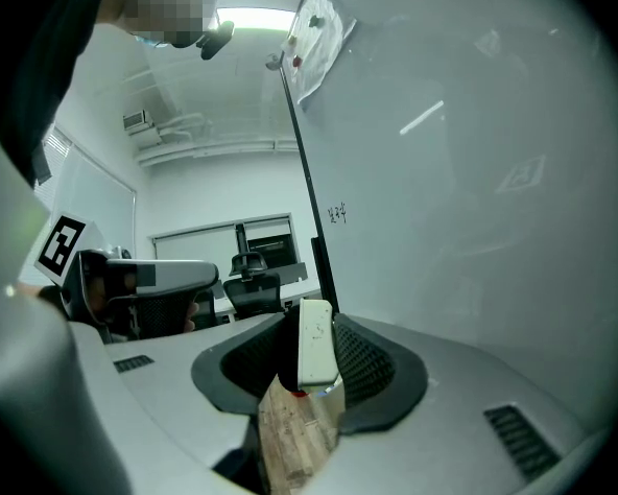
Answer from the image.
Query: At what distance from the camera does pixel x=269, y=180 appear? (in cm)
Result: About 231 cm.
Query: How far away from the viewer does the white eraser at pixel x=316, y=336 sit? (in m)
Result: About 0.09 m.
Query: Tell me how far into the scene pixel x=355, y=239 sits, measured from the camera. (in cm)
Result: About 21 cm.
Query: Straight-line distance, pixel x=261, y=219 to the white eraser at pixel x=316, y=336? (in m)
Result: About 2.36 m.
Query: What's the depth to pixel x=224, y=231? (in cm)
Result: About 217 cm.
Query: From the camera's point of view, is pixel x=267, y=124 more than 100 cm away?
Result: Yep.
